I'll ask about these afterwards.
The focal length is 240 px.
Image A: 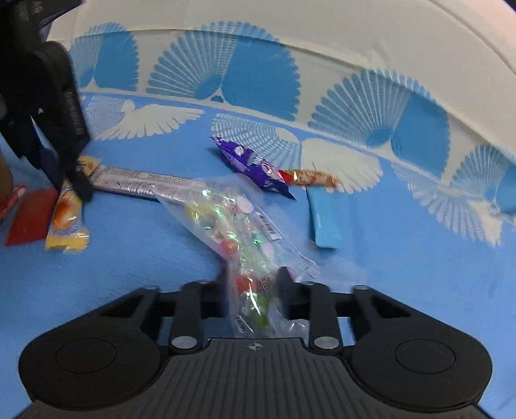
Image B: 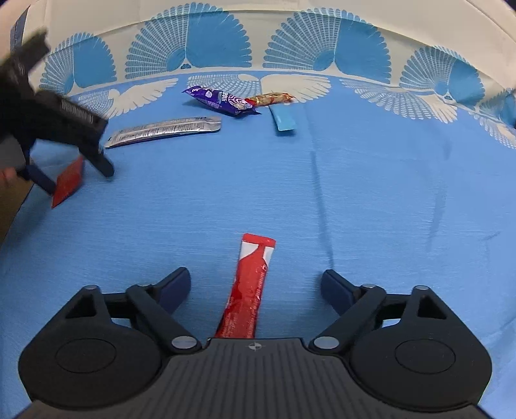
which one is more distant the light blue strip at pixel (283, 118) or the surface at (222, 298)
the light blue strip at pixel (283, 118)
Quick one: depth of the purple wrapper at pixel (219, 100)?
0.301 meters
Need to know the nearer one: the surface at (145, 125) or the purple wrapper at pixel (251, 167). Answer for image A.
the purple wrapper at pixel (251, 167)
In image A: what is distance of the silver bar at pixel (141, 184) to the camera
0.206 meters
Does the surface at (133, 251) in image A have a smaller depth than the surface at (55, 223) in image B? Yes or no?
yes
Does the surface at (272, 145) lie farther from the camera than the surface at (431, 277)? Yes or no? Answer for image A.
yes
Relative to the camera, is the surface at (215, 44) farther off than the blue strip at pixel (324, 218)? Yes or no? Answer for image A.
yes
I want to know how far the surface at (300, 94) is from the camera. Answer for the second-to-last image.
0.348 meters
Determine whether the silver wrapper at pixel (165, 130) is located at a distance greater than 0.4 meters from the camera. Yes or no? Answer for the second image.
no
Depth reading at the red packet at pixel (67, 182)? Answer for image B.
0.229 meters
